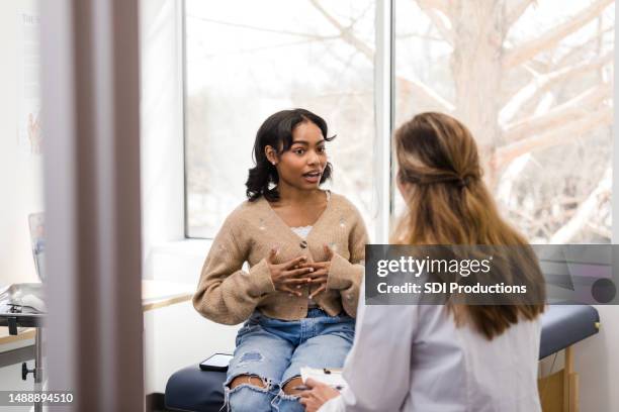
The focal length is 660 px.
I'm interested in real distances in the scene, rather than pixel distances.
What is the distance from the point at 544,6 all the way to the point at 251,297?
150 centimetres

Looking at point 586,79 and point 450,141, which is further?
point 586,79

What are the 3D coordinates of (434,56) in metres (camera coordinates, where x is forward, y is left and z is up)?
(2.43, -0.46, 0.56)

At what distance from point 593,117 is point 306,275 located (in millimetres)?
1261

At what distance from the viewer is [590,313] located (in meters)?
1.98

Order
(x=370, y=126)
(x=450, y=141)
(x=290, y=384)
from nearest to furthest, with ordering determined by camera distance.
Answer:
(x=450, y=141) → (x=290, y=384) → (x=370, y=126)

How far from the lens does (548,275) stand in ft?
6.91

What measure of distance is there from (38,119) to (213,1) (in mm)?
2410

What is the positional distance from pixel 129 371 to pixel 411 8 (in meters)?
2.08

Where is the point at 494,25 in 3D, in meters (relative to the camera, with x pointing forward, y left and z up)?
(2.33, -0.65, 0.64)

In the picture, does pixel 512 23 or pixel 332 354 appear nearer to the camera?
pixel 332 354

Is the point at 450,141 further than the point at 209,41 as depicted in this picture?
No

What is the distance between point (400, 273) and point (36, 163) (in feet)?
1.57

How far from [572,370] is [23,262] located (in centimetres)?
175

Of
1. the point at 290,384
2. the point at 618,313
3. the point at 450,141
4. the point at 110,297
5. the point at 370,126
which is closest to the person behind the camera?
the point at 110,297

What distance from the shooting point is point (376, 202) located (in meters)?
2.50

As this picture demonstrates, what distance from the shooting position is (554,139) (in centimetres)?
226

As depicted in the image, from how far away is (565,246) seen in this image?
7.06 feet

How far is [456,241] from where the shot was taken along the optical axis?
89 cm

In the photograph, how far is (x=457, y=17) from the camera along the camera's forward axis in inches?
94.6

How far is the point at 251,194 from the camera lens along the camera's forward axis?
1640 millimetres

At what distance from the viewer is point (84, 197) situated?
617mm

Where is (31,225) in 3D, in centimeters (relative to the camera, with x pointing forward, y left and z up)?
(70, 29, -2)
